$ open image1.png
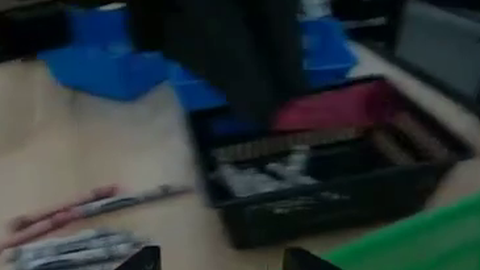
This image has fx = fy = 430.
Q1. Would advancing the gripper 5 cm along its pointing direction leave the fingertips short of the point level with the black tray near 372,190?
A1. Yes.

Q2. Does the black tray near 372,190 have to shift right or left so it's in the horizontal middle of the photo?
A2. Left.

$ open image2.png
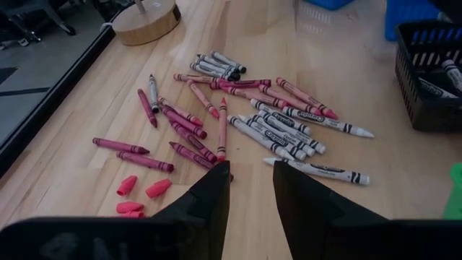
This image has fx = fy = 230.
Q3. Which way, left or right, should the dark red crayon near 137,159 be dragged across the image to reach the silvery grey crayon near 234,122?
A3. Right.

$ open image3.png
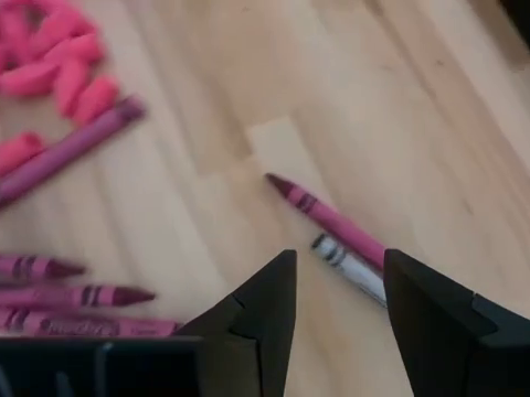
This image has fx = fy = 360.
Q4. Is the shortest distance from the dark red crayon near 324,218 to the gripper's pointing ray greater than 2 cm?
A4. No.

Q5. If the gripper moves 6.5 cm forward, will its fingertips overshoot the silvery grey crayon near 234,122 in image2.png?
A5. No.

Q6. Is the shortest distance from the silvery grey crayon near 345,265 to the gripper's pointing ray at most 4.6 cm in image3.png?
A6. Yes.

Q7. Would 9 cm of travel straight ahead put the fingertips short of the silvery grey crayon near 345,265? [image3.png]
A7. No.

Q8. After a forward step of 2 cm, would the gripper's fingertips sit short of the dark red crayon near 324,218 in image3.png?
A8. Yes.

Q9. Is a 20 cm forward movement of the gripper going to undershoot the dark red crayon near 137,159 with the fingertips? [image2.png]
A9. No.

